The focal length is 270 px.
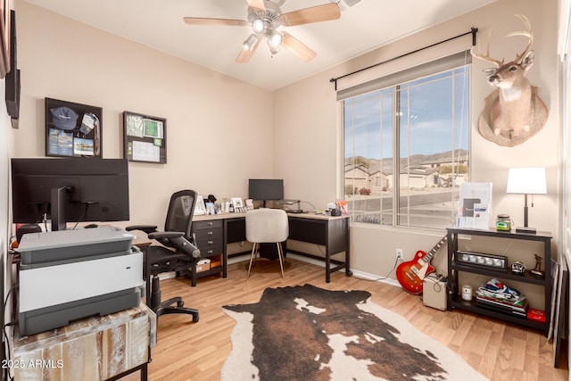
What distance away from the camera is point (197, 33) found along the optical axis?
3.02 meters

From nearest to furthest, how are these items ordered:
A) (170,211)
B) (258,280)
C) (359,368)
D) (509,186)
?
1. (359,368)
2. (509,186)
3. (170,211)
4. (258,280)

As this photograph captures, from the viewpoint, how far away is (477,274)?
251 centimetres

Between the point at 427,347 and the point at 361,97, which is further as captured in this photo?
the point at 361,97

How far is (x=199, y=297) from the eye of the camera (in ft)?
9.27

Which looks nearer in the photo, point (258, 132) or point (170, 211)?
point (170, 211)

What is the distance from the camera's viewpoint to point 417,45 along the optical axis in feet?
9.91

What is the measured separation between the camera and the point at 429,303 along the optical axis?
2.58m

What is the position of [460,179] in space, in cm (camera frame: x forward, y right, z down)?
(279, 182, -11)

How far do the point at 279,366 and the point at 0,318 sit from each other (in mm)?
1414

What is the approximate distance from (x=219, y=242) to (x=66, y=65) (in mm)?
2469

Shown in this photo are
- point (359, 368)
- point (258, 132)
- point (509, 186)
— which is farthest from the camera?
point (258, 132)

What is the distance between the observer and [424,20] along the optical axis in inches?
111

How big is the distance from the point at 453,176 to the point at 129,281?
9.95ft

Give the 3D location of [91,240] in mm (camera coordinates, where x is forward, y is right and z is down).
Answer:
(1021, -739, 190)

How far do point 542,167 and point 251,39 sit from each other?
2.80 m

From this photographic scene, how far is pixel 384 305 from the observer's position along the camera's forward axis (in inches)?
104

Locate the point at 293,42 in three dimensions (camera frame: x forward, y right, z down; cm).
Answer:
(260, 8, -143)

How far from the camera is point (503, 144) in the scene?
97.2 inches

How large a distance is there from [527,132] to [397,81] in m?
1.40

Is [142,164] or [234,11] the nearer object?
[234,11]

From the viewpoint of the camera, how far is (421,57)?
2.99 meters

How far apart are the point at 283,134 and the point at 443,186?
102 inches
